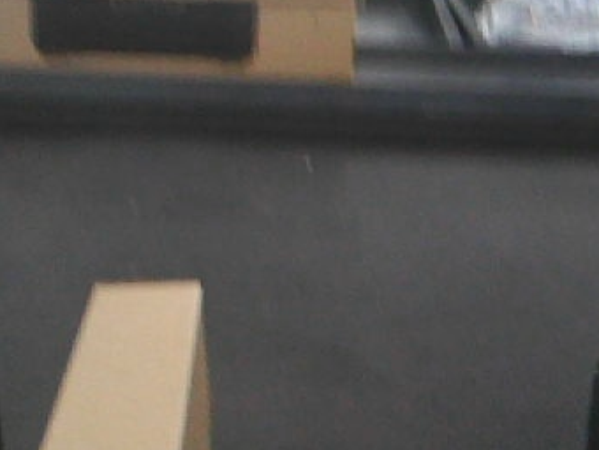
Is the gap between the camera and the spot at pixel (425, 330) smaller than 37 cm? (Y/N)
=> N
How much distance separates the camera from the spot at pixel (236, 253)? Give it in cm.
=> 78.3 cm
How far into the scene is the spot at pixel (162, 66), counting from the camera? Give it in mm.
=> 993 mm
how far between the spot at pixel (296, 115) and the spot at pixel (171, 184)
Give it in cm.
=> 18.6 cm
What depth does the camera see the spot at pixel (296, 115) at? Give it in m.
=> 0.997 m
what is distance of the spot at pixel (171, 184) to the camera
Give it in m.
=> 0.891 m
